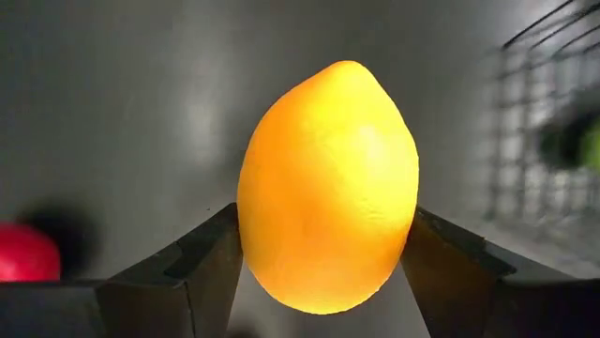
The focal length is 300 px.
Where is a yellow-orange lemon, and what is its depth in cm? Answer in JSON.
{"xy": [328, 183], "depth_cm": 7.5}
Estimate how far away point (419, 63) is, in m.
0.253
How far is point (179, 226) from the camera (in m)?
0.231
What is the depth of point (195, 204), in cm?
23.1
